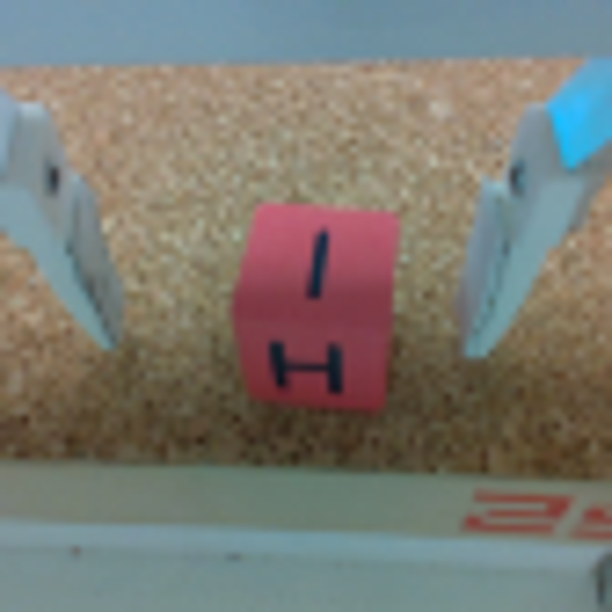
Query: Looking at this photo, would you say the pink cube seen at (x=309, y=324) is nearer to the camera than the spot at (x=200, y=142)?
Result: yes
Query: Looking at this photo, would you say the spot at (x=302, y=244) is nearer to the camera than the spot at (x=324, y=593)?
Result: yes
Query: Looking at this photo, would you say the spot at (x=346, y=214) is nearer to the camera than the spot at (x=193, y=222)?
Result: yes
